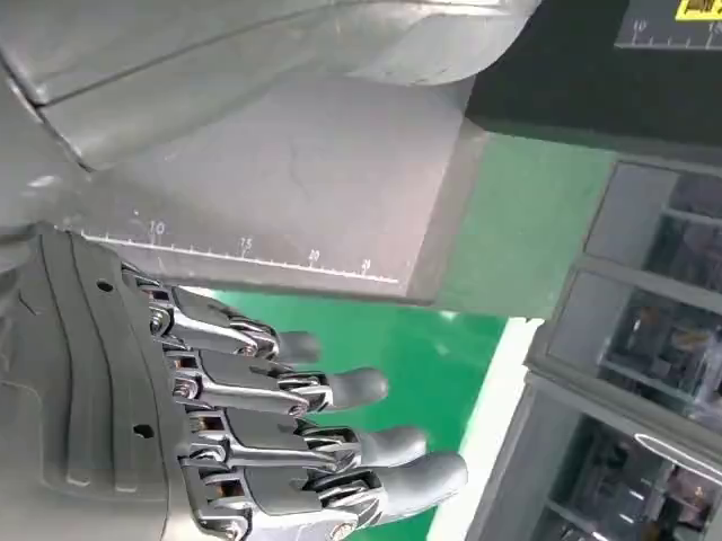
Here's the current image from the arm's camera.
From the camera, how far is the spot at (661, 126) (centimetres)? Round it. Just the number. 28
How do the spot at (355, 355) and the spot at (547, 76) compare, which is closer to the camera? spot at (547, 76)
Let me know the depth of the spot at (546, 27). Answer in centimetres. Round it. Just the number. 33
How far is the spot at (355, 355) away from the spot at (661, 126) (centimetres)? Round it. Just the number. 25
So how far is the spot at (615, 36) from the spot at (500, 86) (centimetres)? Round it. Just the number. 8
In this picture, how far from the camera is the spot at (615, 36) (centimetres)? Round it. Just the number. 30
